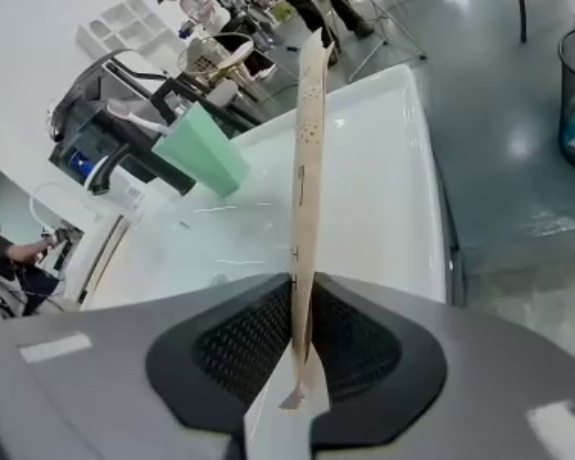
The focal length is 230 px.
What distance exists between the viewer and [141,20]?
1.839m

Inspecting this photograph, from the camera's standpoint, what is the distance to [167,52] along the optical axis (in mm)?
2184

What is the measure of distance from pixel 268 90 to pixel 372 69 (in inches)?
44.55

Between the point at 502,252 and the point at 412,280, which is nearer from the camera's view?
the point at 412,280

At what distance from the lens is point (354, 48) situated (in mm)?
1199

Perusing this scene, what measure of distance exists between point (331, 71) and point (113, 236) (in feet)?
4.799

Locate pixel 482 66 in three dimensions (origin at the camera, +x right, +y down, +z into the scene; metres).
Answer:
(0.746, -0.569, 0.549)

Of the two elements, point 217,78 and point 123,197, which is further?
point 217,78

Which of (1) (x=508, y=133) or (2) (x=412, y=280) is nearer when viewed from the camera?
(2) (x=412, y=280)

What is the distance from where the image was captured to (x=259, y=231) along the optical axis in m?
0.209

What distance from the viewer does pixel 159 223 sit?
393mm

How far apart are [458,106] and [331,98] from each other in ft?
2.342

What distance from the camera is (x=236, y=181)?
0.820 ft

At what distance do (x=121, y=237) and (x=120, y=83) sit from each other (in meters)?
1.085

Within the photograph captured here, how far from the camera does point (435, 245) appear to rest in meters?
0.107

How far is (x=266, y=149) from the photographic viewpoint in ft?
0.843

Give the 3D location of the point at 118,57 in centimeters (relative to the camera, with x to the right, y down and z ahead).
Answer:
(-105.1, -93.9, 96.1)
